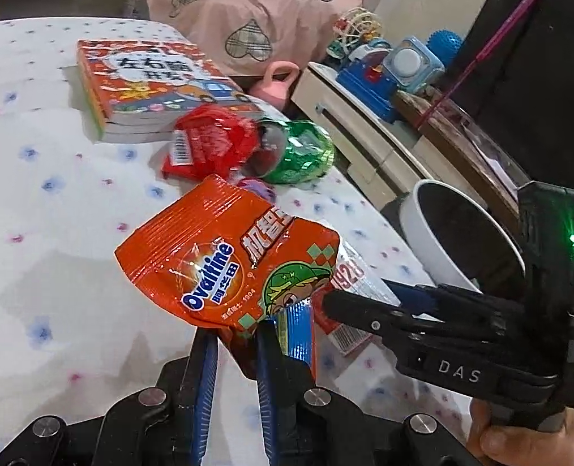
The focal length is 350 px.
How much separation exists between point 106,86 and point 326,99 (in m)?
1.193

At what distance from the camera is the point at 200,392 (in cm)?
7.8

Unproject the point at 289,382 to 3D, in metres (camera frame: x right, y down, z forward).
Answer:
(0.001, 0.037, 0.081)

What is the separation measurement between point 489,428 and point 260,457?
13.3 cm

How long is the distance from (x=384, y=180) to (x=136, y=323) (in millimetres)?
1097

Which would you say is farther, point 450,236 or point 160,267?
point 450,236

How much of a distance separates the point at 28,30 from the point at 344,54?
1310 mm

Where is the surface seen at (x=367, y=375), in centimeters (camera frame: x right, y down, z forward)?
(5.5, 9.2, 21.3)

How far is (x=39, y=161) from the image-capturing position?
0.206 meters

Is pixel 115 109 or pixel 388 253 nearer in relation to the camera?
pixel 115 109

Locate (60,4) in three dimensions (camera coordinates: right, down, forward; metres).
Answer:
(-1.650, -1.816, 1.840)

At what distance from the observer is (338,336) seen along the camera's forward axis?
215mm

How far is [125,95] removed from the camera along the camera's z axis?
0.258 m

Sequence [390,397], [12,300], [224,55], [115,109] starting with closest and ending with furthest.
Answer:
[12,300] → [390,397] → [115,109] → [224,55]

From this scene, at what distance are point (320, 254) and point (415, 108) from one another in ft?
3.591

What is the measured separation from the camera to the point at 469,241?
45.3cm

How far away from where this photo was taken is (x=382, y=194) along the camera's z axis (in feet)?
3.839

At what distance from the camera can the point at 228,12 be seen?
1.156 meters

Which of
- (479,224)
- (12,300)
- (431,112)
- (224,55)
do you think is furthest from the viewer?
(224,55)

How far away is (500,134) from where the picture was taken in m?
1.013

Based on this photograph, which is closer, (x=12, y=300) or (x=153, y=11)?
(x=12, y=300)

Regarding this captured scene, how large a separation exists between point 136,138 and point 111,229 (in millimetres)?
99

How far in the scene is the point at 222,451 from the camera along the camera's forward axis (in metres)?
0.142
